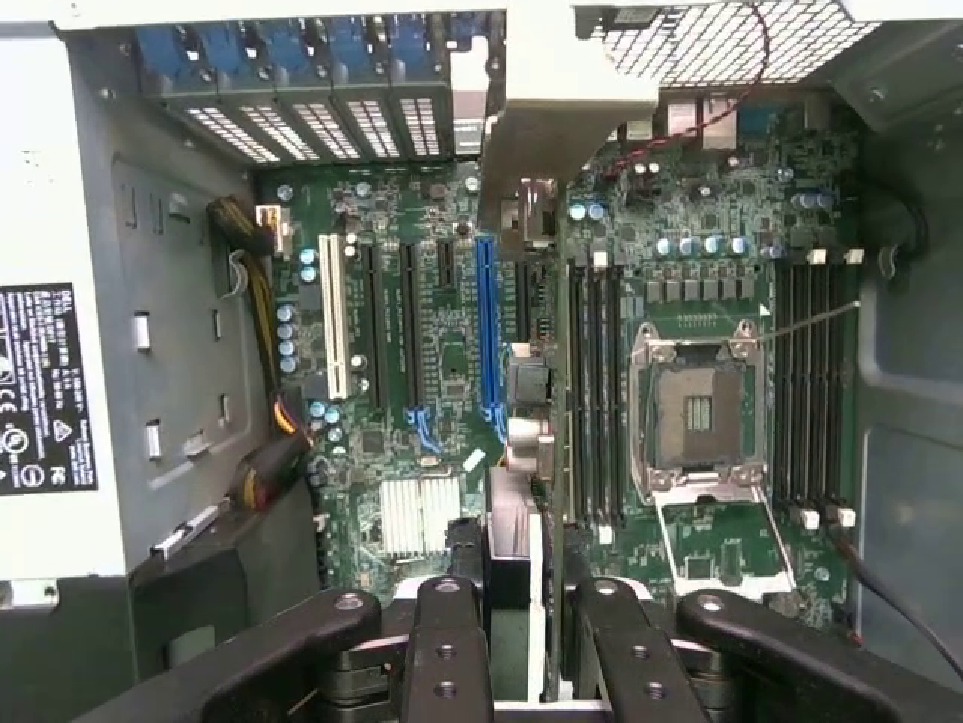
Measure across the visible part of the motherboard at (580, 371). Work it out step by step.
Real size ≈ 31.6 cm
Opposite edges: (285, 379), (852, 365)
Size in the image = √((852 - 285)² + (379 - 365)²) = 567 px
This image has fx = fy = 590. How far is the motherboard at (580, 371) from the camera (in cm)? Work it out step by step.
Depth = focal length · real size / size in the image = 590 · 31.6 / 567 = 32.9 cm
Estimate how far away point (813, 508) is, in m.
0.33
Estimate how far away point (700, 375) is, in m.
0.33
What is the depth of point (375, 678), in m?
0.10
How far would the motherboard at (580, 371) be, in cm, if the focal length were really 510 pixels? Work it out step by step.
Depth = focal length · real size / size in the image = 510 · 31.6 / 567 = 28.4 cm
